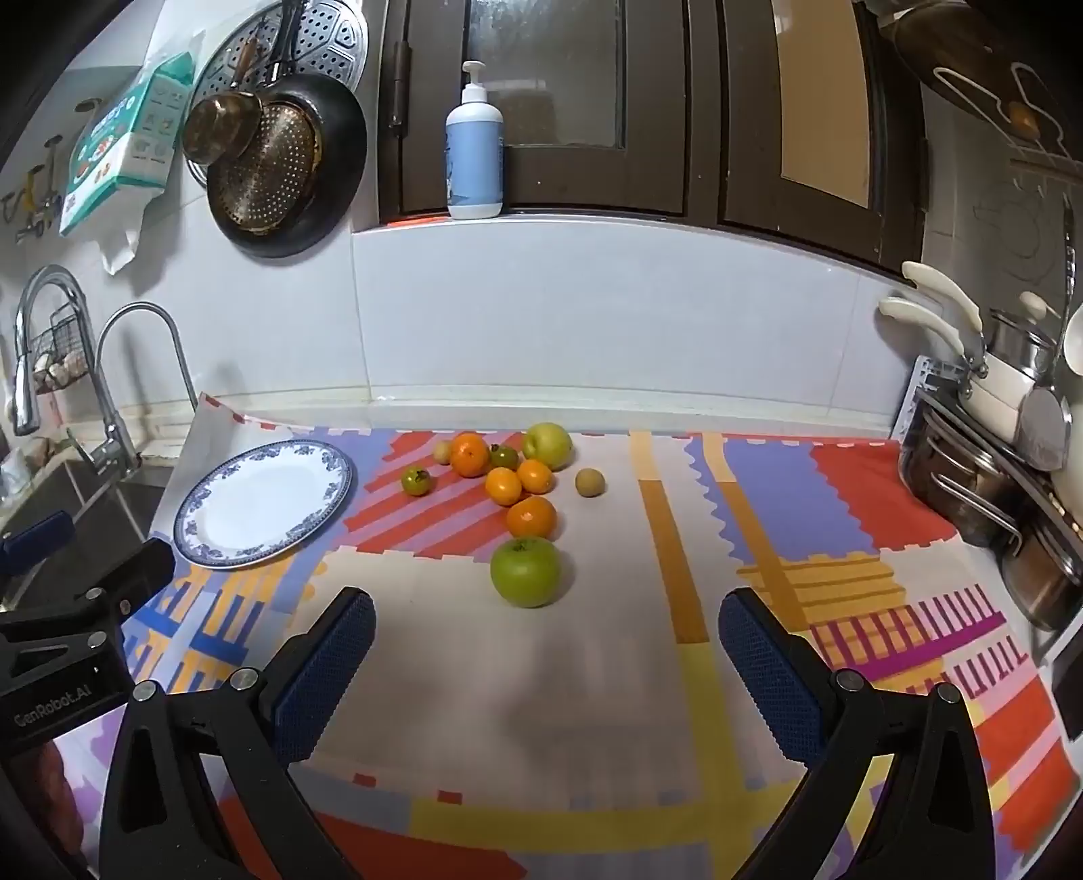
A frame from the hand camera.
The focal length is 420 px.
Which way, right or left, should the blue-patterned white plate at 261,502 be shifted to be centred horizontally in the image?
right
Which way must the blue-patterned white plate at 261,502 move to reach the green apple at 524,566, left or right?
right
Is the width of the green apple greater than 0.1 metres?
no
